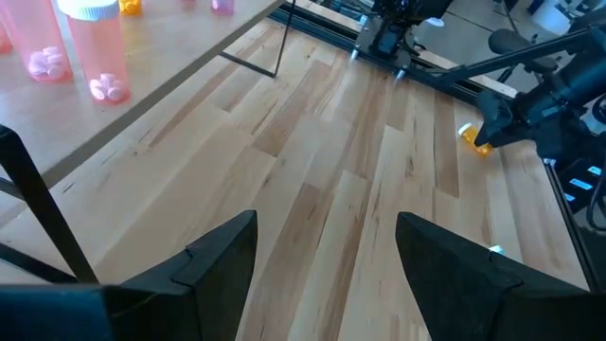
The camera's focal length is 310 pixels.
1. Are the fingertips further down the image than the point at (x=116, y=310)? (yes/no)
No.
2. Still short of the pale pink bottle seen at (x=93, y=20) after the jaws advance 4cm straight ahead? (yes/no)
Yes.
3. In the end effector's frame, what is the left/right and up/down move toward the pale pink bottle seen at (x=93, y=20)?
Left 4.7in and up 3.0in.
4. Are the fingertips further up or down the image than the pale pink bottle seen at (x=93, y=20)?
Down.
